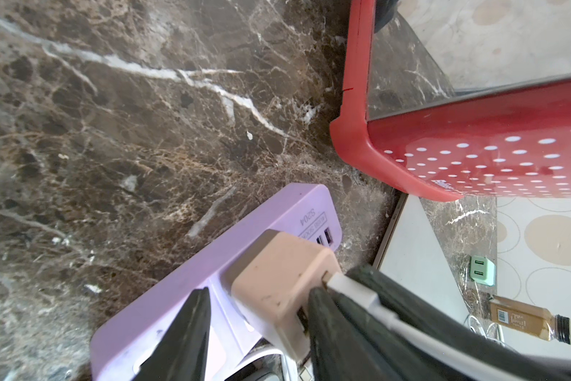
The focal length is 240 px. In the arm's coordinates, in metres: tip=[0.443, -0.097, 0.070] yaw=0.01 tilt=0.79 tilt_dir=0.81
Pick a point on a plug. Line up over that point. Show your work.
Plug: at (289, 264)
Where the gripper would land: (247, 295)
Error right in the image ≈ 0.018 m
Error up in the image ≈ 0.010 m
Image right, in the arm's axes = (cos(yaw), sin(yaw)) = (cos(0.01), sin(0.01)) = (1.000, 0.010)
Image up, in the arm's axes = (-sin(yaw), cos(yaw)) = (-0.010, 1.000)
Move = error right × image right + error up × image up = 0.018 × (1.000, 0.010) + 0.010 × (-0.010, 1.000) = (0.018, 0.010) m
Target = tip + move = (0.443, -0.097) + (0.018, 0.010) = (0.461, -0.087) m
Length of the move = √(0.018² + 0.010²) = 0.021 m
Already lined up (within 0.02 m)? 0.021 ≥ 0.02, so no
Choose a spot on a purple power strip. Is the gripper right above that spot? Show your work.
Purple power strip: at (298, 212)
Where the gripper would land: (247, 295)
Error right in the image ≈ 0.059 m
Error up in the image ≈ 0.025 m
Image right, in the arm's axes = (cos(yaw), sin(yaw)) = (cos(0.01), sin(0.01)) = (1.000, 0.010)
Image up, in the arm's axes = (-sin(yaw), cos(yaw)) = (-0.010, 1.000)
Move = error right × image right + error up × image up = 0.059 × (1.000, 0.010) + 0.025 × (-0.010, 1.000) = (0.059, 0.026) m
Target = tip + move = (0.443, -0.097) + (0.059, 0.026) = (0.502, -0.071) m
Length of the move = √(0.059² + 0.026²) = 0.064 m
Lined up (within 0.02 m)? 0.064 ≥ 0.02, so no
